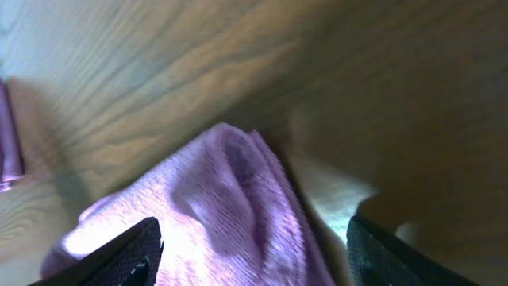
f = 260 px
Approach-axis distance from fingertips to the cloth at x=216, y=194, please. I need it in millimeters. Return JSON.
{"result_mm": 29}

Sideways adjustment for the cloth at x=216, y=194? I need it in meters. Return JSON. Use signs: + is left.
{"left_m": 0.017}

